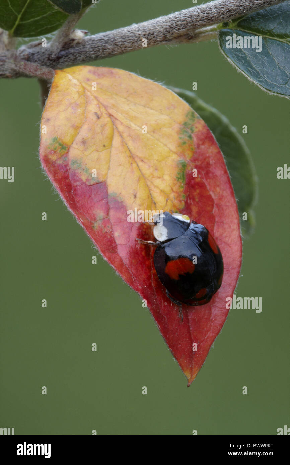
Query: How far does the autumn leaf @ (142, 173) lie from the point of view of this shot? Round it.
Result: About 2 in.
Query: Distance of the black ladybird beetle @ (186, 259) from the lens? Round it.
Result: About 2 in.
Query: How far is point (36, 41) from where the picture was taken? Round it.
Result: About 2 in.
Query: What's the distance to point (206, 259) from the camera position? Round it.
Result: About 2 in.
